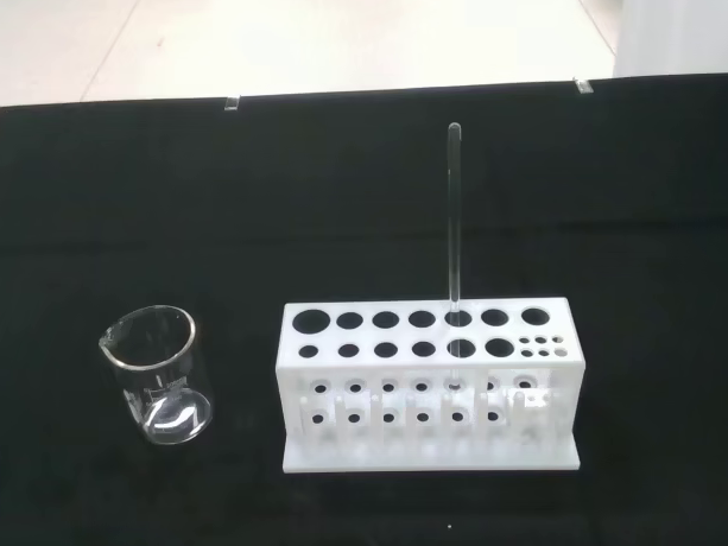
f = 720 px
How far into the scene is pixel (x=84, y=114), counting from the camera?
1.043 metres
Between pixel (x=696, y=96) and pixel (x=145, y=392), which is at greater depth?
pixel (x=696, y=96)
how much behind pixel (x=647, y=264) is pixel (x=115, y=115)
0.290 metres
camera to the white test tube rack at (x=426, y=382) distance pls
0.559 metres
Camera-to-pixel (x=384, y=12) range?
3.009 metres
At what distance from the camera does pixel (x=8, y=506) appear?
0.562 metres
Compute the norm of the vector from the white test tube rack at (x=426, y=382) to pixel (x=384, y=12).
2.711 metres
